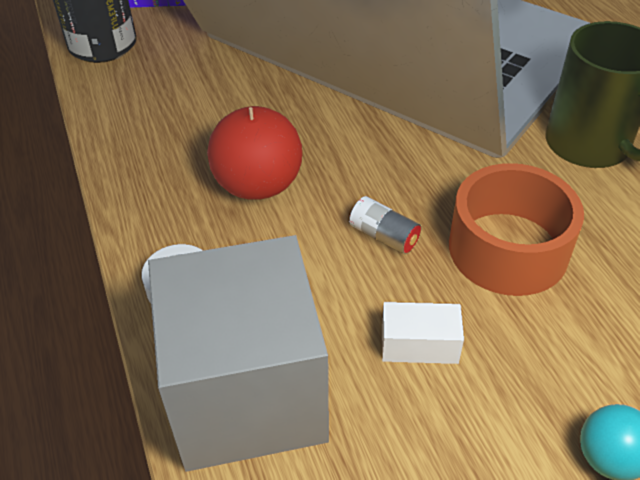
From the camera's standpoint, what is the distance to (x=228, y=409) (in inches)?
16.68

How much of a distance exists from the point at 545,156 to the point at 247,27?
0.30m

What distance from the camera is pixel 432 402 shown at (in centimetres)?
49.7

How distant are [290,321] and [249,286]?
1.38 inches

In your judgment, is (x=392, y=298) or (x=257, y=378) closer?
(x=257, y=378)

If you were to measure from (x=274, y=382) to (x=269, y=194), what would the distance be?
0.22 metres

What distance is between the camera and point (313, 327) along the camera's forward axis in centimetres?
41.7

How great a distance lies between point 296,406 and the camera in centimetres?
43.7

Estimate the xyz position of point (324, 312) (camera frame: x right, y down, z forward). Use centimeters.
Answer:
(0.3, 5.2, 54.7)

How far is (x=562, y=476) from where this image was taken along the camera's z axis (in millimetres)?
461

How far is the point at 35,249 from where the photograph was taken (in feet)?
5.06

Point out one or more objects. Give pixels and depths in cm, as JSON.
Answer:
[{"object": "battery", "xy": [385, 225], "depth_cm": 57.3}, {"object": "laptop", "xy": [413, 56], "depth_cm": 58.1}]

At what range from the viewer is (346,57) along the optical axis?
2.129 feet

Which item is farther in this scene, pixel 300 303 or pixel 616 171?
pixel 616 171

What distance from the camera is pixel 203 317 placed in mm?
423

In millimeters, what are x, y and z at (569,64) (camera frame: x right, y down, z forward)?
(199, -140, 606)

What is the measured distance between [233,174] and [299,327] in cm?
20.0

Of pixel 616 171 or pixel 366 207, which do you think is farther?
pixel 616 171
